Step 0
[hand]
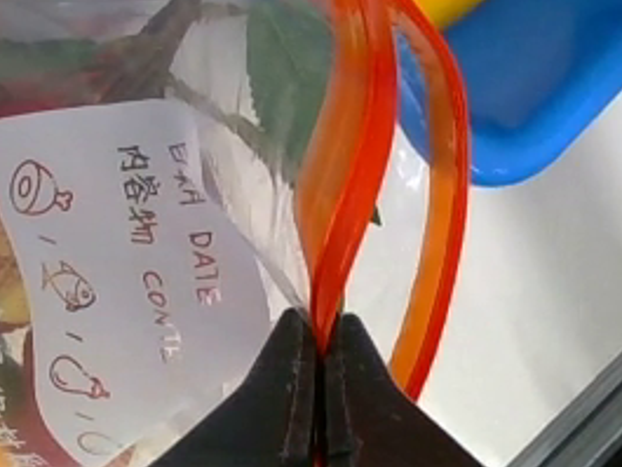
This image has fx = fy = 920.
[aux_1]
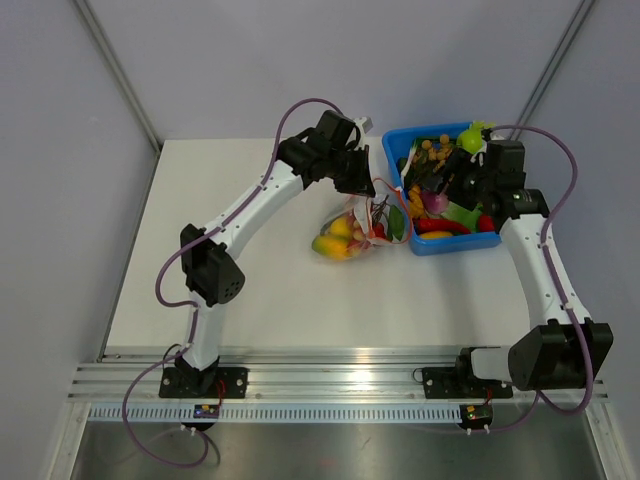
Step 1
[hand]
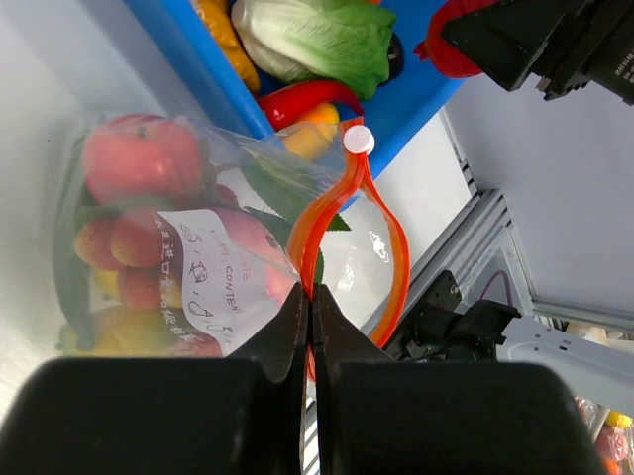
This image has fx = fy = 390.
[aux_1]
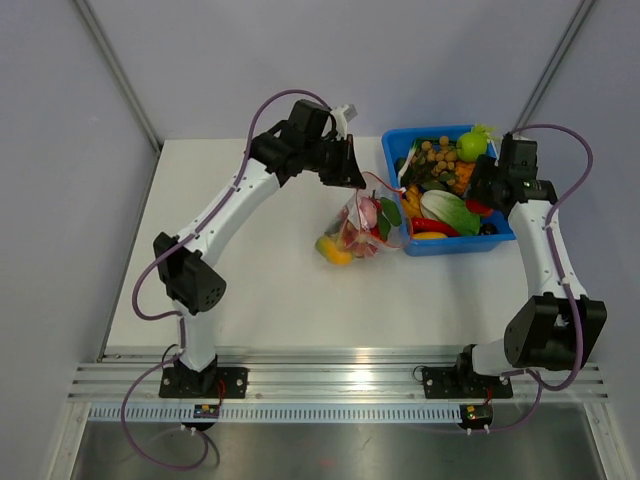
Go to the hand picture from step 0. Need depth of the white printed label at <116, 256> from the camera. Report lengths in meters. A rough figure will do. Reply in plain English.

The z-distance from the camera to the white printed label at <116, 256> is 0.17 m.

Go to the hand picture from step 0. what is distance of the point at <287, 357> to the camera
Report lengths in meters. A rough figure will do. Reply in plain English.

The z-distance from the camera to the point at <287, 357> is 0.12 m.

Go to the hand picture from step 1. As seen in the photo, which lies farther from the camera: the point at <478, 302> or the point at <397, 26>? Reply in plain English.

Between the point at <397, 26> and the point at <478, 302>, the one that lies farther from the camera is the point at <478, 302>.

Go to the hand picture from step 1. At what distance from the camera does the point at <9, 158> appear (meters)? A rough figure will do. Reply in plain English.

Looking through the camera, the point at <9, 158> is about 0.31 m away.

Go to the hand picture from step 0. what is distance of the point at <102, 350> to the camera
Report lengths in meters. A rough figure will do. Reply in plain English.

The distance from the camera to the point at <102, 350> is 0.17 m.

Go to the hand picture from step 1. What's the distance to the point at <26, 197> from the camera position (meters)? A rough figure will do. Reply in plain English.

Measured from the camera, the point at <26, 197> is 0.31 m away.

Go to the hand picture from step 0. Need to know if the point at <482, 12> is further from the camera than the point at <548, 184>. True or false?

false

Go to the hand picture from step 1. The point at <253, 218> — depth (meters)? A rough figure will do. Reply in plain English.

The point at <253, 218> lies at roughly 0.21 m from the camera.

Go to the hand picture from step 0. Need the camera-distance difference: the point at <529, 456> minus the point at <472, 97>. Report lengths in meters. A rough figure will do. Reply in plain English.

Along the optical axis, the point at <529, 456> is offset behind the point at <472, 97> by 0.18 m.

